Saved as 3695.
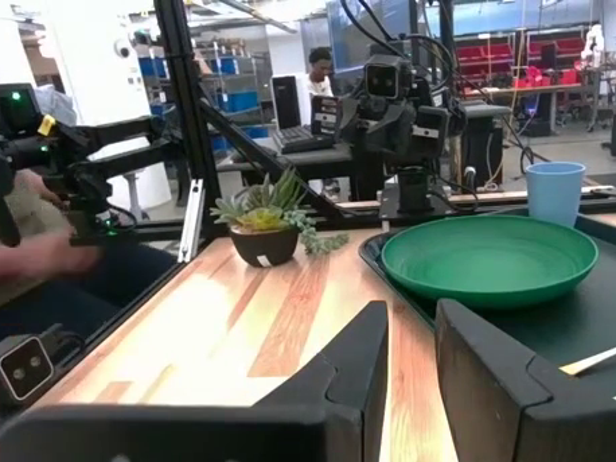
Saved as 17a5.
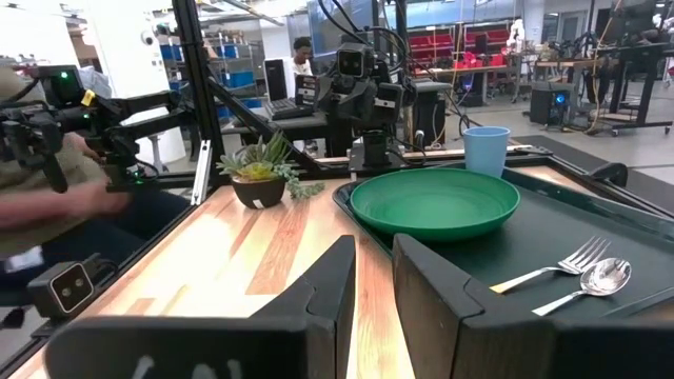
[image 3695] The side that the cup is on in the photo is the right.
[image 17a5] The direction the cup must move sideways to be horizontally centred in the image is left.
